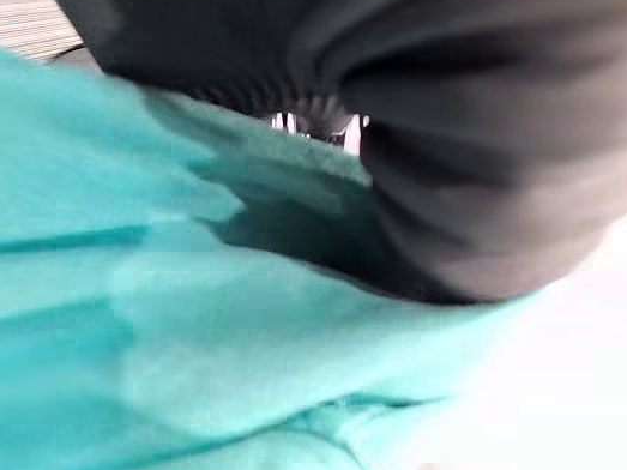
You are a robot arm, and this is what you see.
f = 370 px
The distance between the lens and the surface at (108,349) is 74 millimeters.
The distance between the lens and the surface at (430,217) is 67 millimeters.
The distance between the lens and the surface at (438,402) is 84 millimeters.
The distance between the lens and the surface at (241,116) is 82 millimeters.
